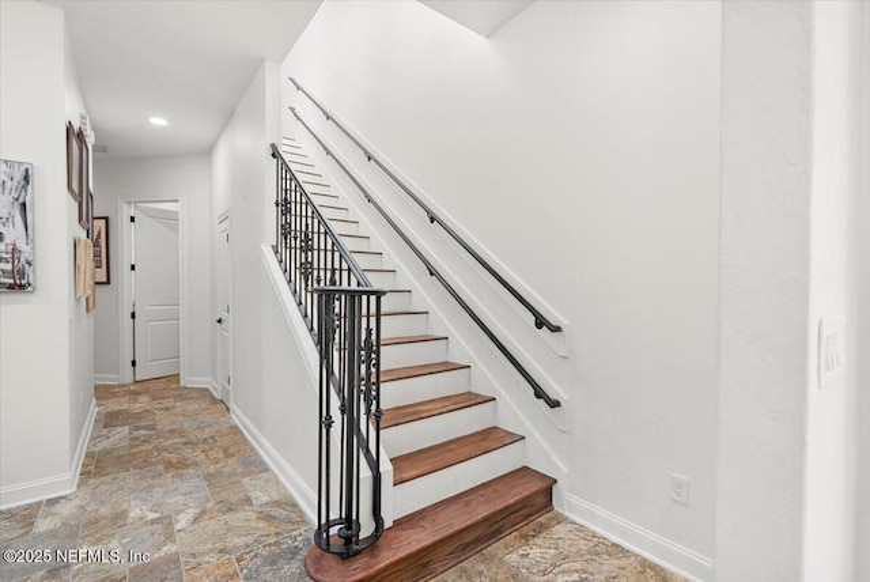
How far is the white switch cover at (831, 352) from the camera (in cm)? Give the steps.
Endpoints: (824, 318), (824, 386)
True size: about 12.1 cm
Size in the image = 386 - 318 = 68 px
Focal length: about 440 px
Distance = focal length * true size / size in the image = 440 * 12.1 / 68 = 78.3 cm
